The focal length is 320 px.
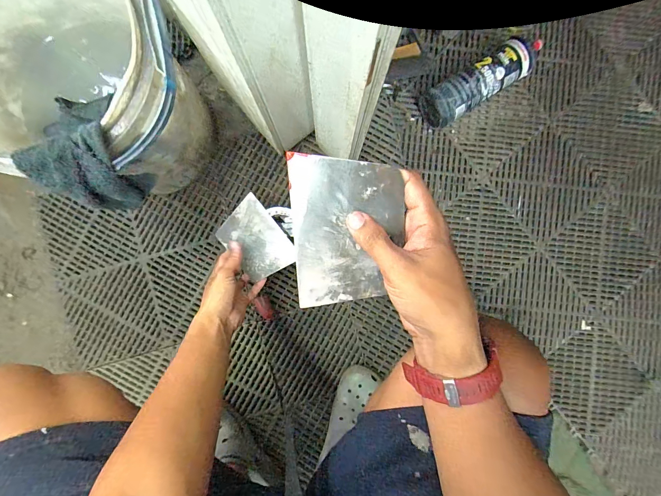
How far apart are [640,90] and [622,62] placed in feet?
0.24

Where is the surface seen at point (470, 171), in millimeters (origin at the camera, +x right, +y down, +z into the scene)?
(309, -169, 700)

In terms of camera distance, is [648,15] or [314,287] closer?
[314,287]

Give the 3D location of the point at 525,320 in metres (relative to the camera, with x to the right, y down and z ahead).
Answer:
(0.427, 0.158, 0.694)

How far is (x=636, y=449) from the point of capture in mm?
685

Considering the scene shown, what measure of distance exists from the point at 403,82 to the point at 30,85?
0.67 meters

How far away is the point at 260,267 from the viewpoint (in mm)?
571

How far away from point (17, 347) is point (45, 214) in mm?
302

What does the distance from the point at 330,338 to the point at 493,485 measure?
0.47 metres

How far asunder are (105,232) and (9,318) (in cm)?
29.4

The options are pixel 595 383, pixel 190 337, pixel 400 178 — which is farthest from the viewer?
pixel 595 383

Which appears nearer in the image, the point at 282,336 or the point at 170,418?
the point at 170,418

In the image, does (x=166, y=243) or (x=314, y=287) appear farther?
(x=166, y=243)

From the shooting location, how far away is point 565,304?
2.282 ft

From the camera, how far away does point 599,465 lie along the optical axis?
70.2 centimetres

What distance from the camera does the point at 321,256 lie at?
0.29 metres

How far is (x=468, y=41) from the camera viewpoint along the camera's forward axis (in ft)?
2.31

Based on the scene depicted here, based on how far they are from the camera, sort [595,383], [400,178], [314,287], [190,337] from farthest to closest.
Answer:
[595,383], [190,337], [314,287], [400,178]

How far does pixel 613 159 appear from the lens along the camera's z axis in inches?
27.48

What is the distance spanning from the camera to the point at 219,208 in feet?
2.28

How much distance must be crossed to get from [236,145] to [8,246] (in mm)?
550

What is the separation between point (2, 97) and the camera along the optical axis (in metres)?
0.49

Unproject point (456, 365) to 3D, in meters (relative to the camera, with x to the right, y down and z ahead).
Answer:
(0.095, 0.089, 0.240)
